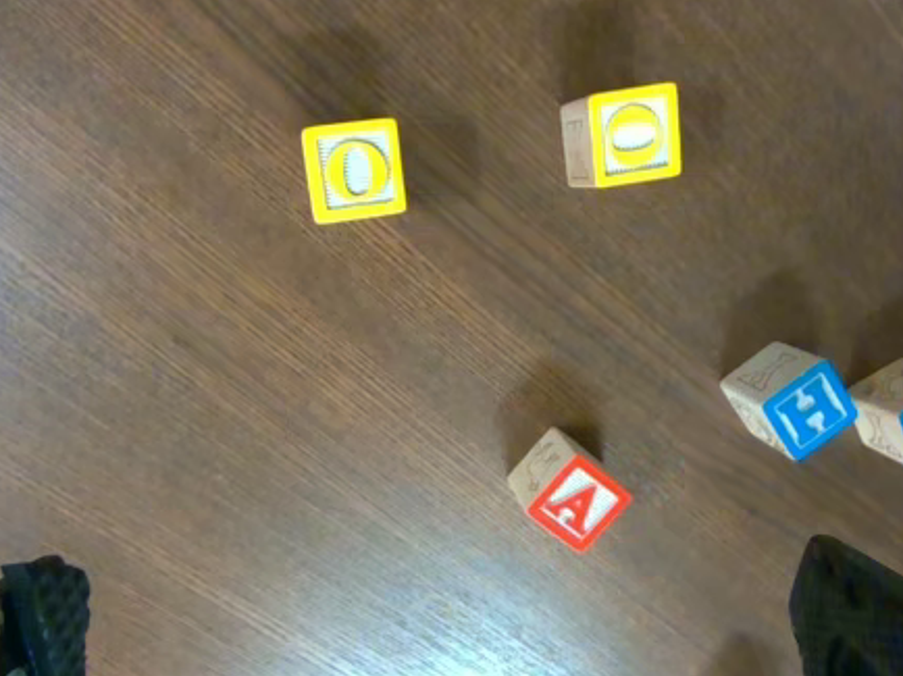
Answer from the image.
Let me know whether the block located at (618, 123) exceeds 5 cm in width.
no
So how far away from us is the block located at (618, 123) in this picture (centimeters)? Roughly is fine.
22 cm
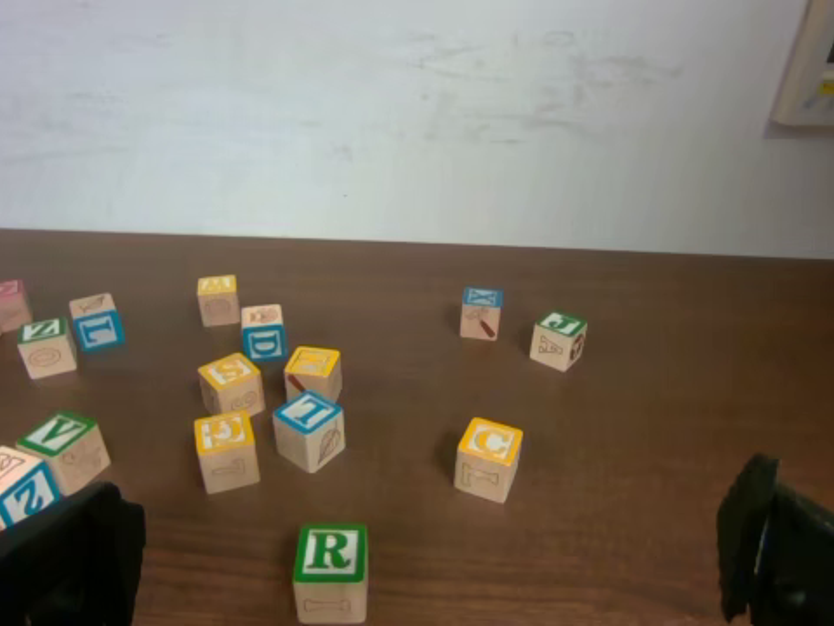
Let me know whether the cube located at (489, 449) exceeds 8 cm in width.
no
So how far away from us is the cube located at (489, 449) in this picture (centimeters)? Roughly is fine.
31 cm
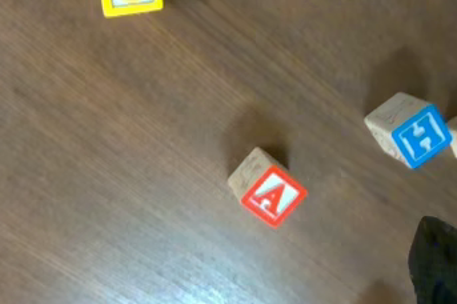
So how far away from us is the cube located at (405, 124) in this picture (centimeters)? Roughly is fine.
25 cm
